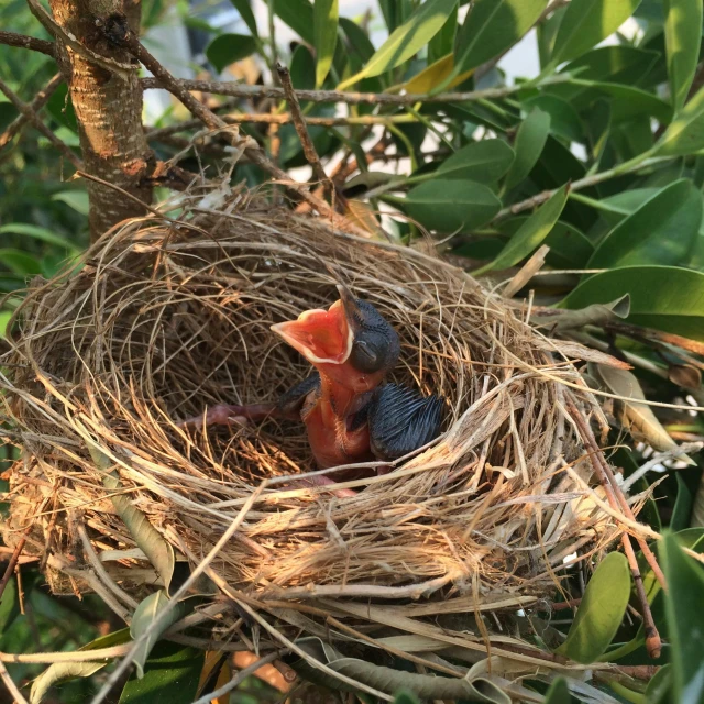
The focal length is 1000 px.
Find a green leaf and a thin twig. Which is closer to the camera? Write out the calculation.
Green leaf: at (600, 611), depth ≈ 21.2 cm
Thin twig: at (343, 94), depth ≈ 28.5 cm
Comparison: 21.2 < 28.5
Closer to the camera: green leaf
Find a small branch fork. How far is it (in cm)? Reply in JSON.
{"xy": [625, 539], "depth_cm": 23.3}
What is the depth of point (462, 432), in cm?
26.0
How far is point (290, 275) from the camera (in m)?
0.306
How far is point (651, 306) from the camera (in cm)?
27.2
